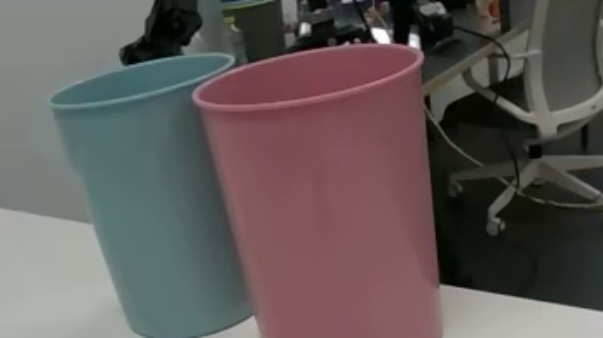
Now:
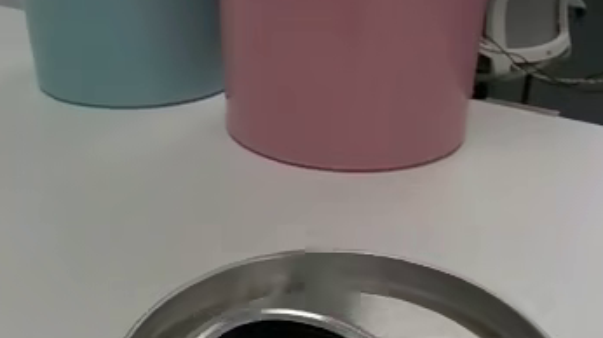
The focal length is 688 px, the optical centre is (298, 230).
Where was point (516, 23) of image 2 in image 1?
[555, 86]
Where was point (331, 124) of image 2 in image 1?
out of view
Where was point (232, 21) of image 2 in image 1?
[253, 290]
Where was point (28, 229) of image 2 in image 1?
out of view
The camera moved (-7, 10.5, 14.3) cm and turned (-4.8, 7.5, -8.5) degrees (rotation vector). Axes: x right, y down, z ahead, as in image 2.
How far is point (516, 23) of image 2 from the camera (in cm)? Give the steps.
Same point in image 1: (555, 86)
Lens distortion: small
With the camera's turn undone = (555, 86) rotated by (4.8, -7.5, 8.5) degrees = (483, 65)
Parallax in y = 65 − 23 = 42 px
Pixels from centre = 65 − 230 = -165 px
Depth = (focal length × move down − pixels from centre × move ahead) ÷ parallax = (688 × 10.5 − (-165) × 14.3) ÷ 42 = (7224 − (-2359.5)) ÷ 42 = 9583.5 ÷ 42 = 228.2 cm
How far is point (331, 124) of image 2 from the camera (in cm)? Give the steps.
Same point in image 1: out of view, so can't triangulate
Depth by eye ≈ 35.9 cm
